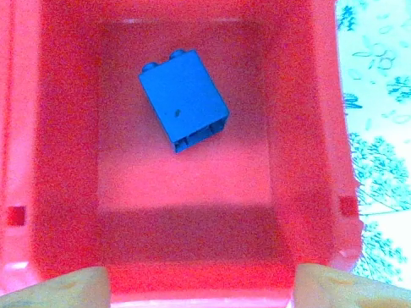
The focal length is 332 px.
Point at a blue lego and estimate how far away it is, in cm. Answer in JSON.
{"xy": [184, 110], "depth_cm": 16.0}
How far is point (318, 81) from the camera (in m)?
0.120
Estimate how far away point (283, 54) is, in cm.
15.9
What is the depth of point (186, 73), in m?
0.163
